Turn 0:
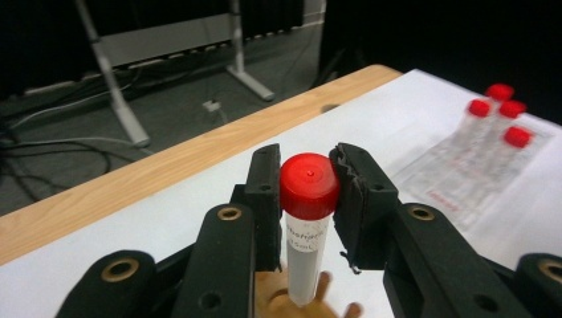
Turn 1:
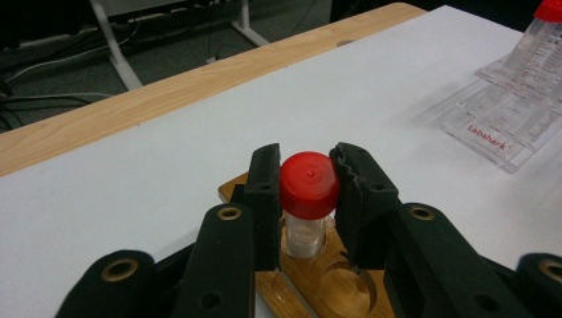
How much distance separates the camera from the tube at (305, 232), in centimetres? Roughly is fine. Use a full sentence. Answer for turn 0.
The camera is separated from the tube at (305, 232) by 9 cm.
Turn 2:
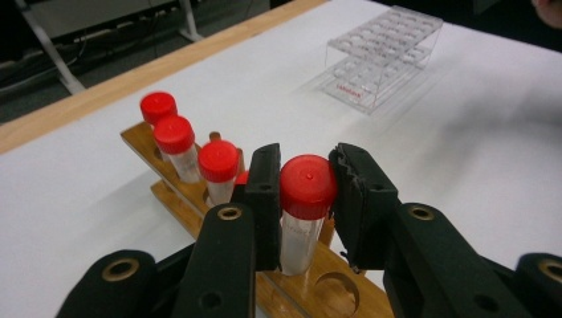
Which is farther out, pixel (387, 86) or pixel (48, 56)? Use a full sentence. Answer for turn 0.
Of pixel (387, 86) and pixel (48, 56), the one sitting further away is pixel (48, 56).
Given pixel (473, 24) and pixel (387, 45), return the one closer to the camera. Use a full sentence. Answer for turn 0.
For pixel (473, 24) versus pixel (387, 45), closer to the camera is pixel (473, 24).
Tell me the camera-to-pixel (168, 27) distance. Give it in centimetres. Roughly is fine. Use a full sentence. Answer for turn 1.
The z-distance from the camera to pixel (168, 27) is 183 cm.
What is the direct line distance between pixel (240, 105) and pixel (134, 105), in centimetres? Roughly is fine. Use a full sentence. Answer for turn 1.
The distance of pixel (240, 105) from pixel (134, 105) is about 14 cm.
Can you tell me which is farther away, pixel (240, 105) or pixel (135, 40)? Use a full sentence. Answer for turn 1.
For pixel (240, 105) versus pixel (135, 40), the deeper object is pixel (135, 40).
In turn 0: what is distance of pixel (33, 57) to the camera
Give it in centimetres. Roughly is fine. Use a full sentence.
Pixel (33, 57) is at a depth of 161 cm.
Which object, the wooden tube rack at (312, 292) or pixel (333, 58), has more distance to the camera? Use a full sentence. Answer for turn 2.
Between the wooden tube rack at (312, 292) and pixel (333, 58), the more distant from the lens is pixel (333, 58).
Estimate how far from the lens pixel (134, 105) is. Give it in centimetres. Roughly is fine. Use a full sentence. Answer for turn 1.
Looking through the camera, pixel (134, 105) is about 35 cm away.
